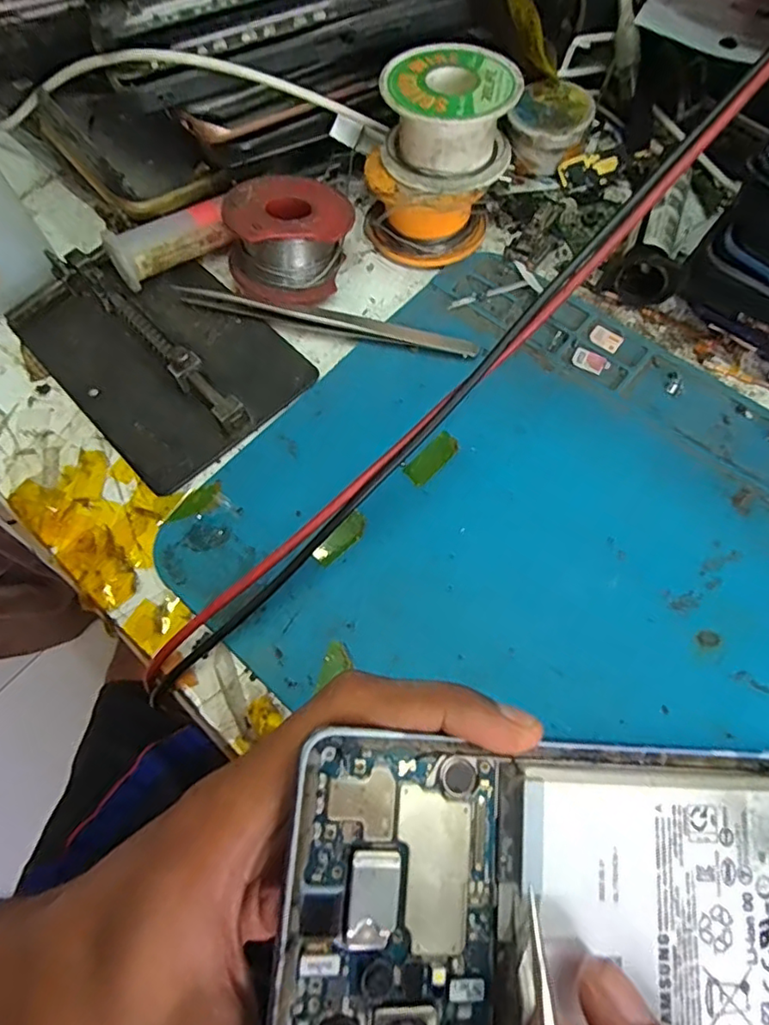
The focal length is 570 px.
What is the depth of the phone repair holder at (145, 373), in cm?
23.1
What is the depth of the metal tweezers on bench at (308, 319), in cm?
23.9
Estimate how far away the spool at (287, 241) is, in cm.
24.0
